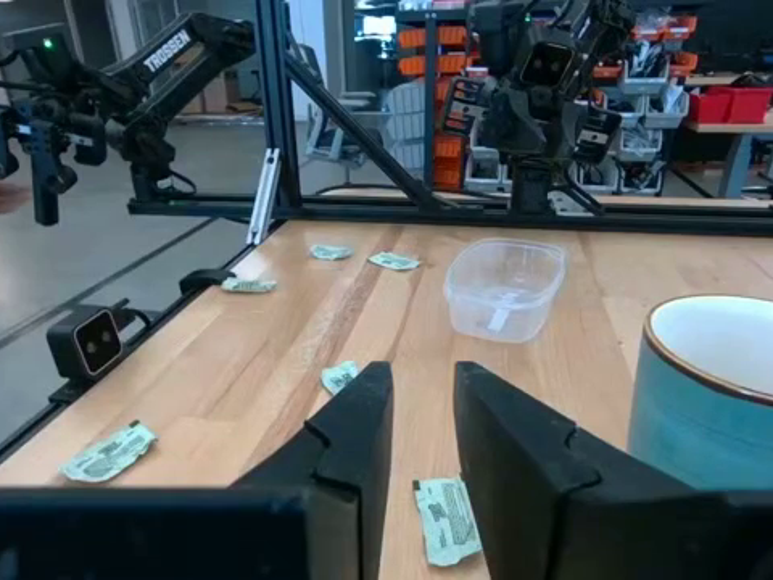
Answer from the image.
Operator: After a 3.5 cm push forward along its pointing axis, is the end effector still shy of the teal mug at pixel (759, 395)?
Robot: yes
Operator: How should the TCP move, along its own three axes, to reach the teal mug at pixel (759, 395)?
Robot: right: 13.3 cm, down: 4.7 cm and forward: 6.9 cm
